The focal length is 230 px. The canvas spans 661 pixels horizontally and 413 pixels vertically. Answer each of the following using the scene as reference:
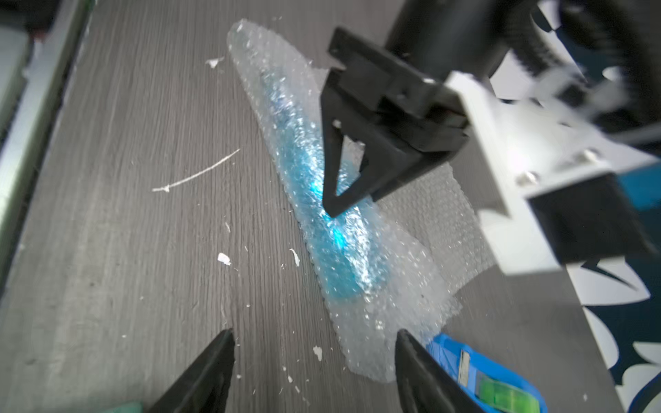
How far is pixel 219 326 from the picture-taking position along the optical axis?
16.8 centimetres

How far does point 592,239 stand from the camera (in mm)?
83

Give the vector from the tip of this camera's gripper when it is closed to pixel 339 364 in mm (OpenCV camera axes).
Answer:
(16, 71, 97)

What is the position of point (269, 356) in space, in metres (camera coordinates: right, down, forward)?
(-0.038, 0.104, 0.174)

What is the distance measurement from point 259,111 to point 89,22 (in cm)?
16.2

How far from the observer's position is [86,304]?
144 millimetres

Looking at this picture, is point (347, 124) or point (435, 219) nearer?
point (347, 124)

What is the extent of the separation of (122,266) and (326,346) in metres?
0.161

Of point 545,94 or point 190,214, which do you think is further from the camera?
point 190,214

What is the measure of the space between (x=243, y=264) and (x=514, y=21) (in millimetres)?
203

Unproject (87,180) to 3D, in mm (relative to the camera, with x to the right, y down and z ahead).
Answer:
(-167, -18, 167)

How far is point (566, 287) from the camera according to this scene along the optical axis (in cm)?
37.7

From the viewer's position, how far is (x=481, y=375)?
0.209 m

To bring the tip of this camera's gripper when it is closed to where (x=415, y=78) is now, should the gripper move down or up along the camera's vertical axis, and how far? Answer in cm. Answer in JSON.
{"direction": "up", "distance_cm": 9.8}

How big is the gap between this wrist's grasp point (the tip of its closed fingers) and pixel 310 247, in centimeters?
10.1

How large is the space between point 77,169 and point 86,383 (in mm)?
131

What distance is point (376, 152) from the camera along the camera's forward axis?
119 millimetres

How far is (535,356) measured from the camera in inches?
11.49

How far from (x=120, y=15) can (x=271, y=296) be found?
0.935ft

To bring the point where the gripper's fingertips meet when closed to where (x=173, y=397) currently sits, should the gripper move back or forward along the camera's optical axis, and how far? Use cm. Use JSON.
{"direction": "back", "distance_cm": 3.4}

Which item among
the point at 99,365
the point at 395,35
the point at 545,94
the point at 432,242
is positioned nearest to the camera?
the point at 545,94

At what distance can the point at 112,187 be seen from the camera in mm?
171

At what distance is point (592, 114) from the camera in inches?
3.33

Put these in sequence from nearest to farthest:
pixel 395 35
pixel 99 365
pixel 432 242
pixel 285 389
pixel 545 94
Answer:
pixel 545 94, pixel 395 35, pixel 99 365, pixel 285 389, pixel 432 242

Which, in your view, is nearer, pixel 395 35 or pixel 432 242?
pixel 395 35

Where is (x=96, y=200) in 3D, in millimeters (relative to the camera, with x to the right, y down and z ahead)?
(-159, -5, 165)

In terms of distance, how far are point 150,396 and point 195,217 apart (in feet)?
0.363
